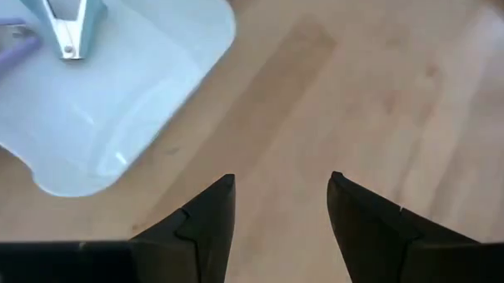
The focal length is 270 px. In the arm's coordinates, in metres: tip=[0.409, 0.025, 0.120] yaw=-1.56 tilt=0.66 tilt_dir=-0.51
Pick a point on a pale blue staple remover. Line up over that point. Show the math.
Pale blue staple remover: pixel (66, 17)
Going straight down, the gripper lands at: (213, 189)
Gap right in the picture ≈ -0.119 m
Gap up in the picture ≈ 0.127 m
Picture right, in the arm's axes = (cos(yaw), sin(yaw)) = (cos(-1.56), sin(-1.56)) = (0.011, -1.000)
Picture up, in the arm's axes = (-sin(yaw), cos(yaw)) = (1.000, 0.011)
Move = gap right × picture right + gap up × picture up = -0.119 × (0.011, -1.000) + 0.127 × (1.000, 0.011) = (0.126, 0.120) m
Target = tip + move = (0.409, 0.025) + (0.126, 0.120) = (0.535, 0.145) m
Distance to move = √(0.126² + 0.120²) = 0.174 m
Lined up before moving (within 0.02 m)? 0.174 ≥ 0.02, so no
